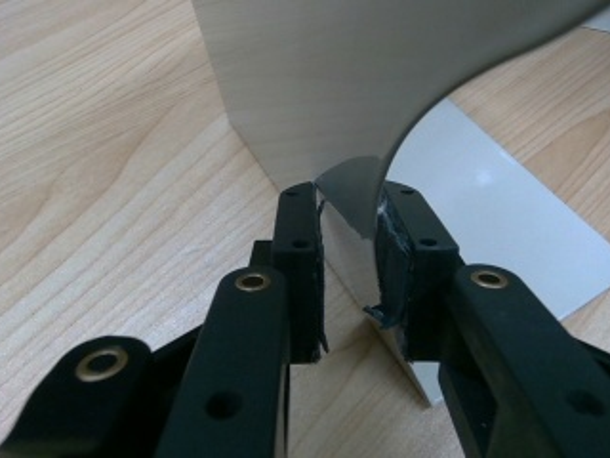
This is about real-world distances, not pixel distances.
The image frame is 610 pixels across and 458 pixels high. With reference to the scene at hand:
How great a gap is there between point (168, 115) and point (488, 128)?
137 millimetres

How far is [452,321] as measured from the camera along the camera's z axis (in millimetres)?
77

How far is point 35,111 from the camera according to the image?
19.3 centimetres

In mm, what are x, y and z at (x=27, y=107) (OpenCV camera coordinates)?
(-128, -56, 195)

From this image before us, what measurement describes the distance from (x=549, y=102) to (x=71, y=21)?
24.9cm

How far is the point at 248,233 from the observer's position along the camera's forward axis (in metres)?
0.148

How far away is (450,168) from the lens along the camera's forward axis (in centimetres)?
15.6

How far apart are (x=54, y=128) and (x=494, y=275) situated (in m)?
0.190

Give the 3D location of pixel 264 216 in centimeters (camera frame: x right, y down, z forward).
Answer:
(-1.5, -0.5, 15.2)

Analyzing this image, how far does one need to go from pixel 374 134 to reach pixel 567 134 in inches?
4.96

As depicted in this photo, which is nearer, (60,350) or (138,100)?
(60,350)

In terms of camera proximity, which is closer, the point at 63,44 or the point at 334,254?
the point at 334,254

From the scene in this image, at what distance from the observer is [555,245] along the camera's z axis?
0.434ft

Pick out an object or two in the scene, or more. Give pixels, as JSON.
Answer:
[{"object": "upright panel", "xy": [334, 86]}]

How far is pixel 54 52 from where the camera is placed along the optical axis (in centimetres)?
21.7

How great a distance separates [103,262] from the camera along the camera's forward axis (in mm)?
147

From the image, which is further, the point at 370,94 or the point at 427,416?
the point at 427,416

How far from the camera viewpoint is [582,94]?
0.174m
